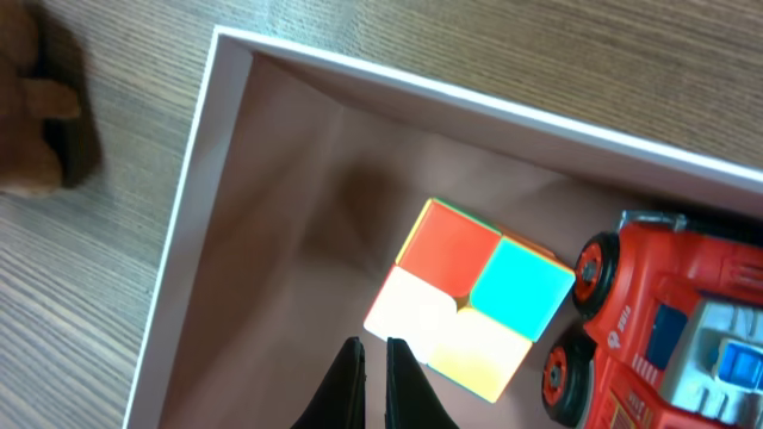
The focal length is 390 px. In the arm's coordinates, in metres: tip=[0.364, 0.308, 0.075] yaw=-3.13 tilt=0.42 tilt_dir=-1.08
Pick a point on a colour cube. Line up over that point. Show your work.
Colour cube: at (475, 287)
Spot straight below the gripper: (397, 313)
Error right in the picture ≈ 0.024 m
Error up in the picture ≈ 0.010 m
Picture right, in the arm's axes = (cos(yaw), sin(yaw)) = (cos(-3.13), sin(-3.13)) = (-1.000, -0.012)
Picture up, in the arm's axes = (-sin(yaw), cos(yaw)) = (0.012, -1.000)
Move = error right × picture right + error up × picture up = 0.024 × (-1.000, -0.012) + 0.010 × (0.012, -1.000) = (-0.024, -0.010) m
Goal = tip + move = (0.364, 0.308) + (-0.024, -0.010) = (0.340, 0.298) m
Distance to move = √((-0.024)² + (-0.010)²) = 0.026 m
Already lined up (within 0.02 m)? 0.026 ≥ 0.02, so no
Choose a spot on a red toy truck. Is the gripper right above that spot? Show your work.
Red toy truck: at (661, 368)
Spot straight below the gripper: (397, 313)
Error right in the picture ≈ 0.074 m
Error up in the picture ≈ -0.008 m
Picture right, in the arm's axes = (cos(yaw), sin(yaw)) = (cos(-3.13), sin(-3.13)) = (-1.000, -0.012)
Picture up, in the arm's axes = (-sin(yaw), cos(yaw)) = (0.012, -1.000)
Move = error right × picture right + error up × picture up = 0.074 × (-1.000, -0.012) + (-0.008) × (0.012, -1.000) = (-0.074, 0.007) m
Goal = tip + move = (0.364, 0.308) + (-0.074, 0.007) = (0.290, 0.315) m
Distance to move = √((-0.074)² + 0.007²) = 0.074 m
Lined up (within 0.02 m)? 0.074 ≥ 0.02, so no
